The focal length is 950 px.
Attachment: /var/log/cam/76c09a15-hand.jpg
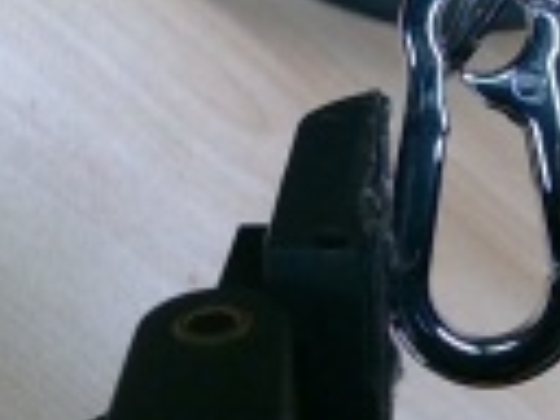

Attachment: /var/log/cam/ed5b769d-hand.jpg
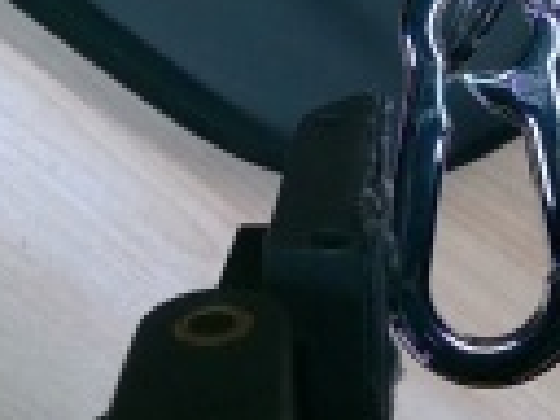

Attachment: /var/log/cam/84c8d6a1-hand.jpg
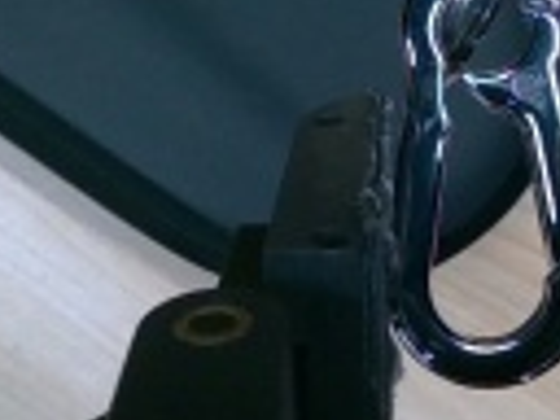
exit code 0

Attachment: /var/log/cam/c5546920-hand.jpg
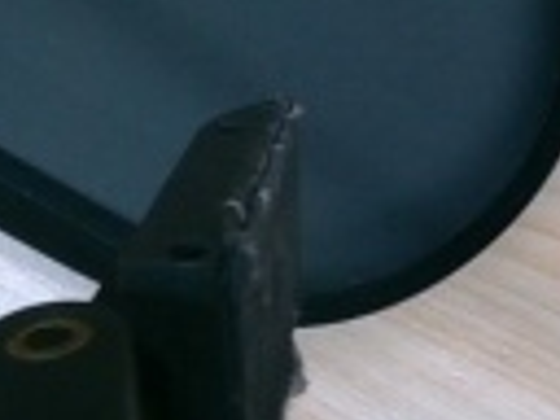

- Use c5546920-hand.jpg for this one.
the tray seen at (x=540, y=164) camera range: 24 centimeters.
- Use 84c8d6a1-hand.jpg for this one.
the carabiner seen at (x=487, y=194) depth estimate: 30 centimeters.
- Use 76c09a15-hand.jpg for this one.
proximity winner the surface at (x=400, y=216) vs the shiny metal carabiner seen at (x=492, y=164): The surface at (x=400, y=216).
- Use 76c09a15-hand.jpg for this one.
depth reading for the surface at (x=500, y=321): 23 centimeters.
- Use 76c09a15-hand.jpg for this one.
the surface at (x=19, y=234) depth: 24 centimeters.
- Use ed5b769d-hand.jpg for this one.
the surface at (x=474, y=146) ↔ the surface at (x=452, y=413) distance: 8 centimeters.
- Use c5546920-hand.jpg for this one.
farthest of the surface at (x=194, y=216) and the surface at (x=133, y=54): The surface at (x=133, y=54).
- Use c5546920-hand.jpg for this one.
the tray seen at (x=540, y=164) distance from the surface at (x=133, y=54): 11 centimeters.
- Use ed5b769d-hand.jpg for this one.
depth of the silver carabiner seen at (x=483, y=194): 28 centimeters.
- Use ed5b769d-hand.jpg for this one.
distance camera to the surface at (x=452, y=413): 29 centimeters.
